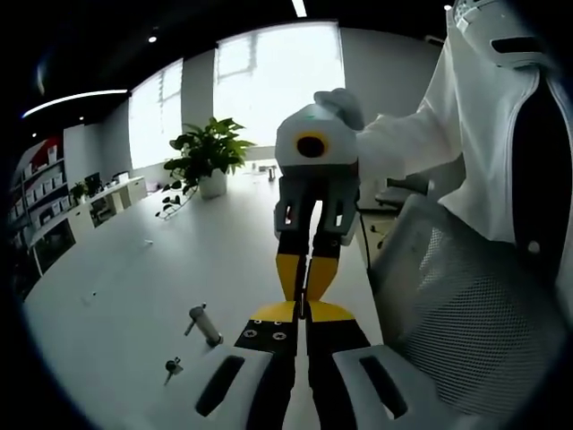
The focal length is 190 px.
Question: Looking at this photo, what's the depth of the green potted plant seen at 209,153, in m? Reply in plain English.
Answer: About 0.704 m.

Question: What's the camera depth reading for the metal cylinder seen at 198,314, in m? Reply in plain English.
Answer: That's 0.174 m.

